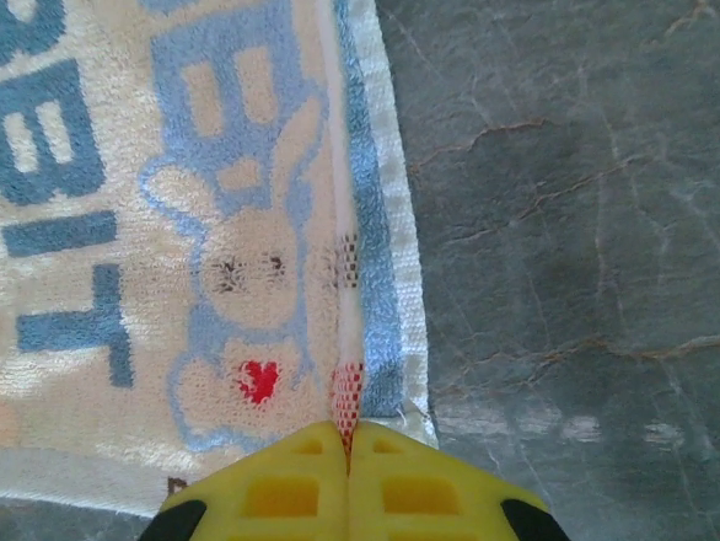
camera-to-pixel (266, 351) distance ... 0.123 m
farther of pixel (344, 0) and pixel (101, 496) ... pixel (101, 496)
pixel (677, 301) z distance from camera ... 0.101 m
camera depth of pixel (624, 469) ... 0.111 m
